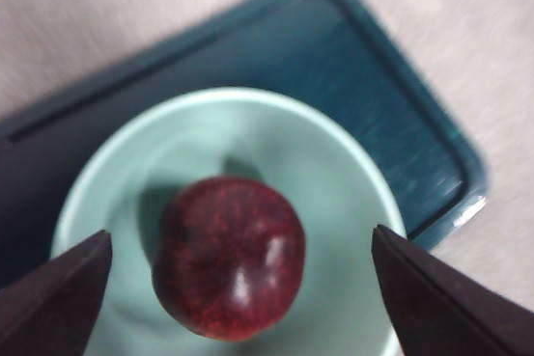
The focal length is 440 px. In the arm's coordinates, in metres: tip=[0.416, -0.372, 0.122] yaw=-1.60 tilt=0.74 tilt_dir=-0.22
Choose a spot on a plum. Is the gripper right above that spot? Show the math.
Plum: at (229, 257)
Going straight down, the gripper lands at: (233, 251)
Gap right in the picture ≈ -0.002 m
Gap up in the picture ≈ -0.002 m
Picture right, in the arm's axes = (cos(yaw), sin(yaw)) = (cos(-1.60), sin(-1.60)) = (-0.029, -1.000)
Picture up, in the arm's axes = (-sin(yaw), cos(yaw)) = (1.000, -0.029)
Move = gap right × picture right + gap up × picture up = -0.002 × (-0.029, -1.000) + (-0.002) × (1.000, -0.029) = (-0.002, 0.002) m
New position = tip + move = (0.416, -0.372) + (-0.002, 0.002) = (0.414, -0.370) m
Length of the move = √((-0.002)² + 0.002²) = 0.003 m
Lined up (within 0.02 m)? 0.003 < 0.02, so yes
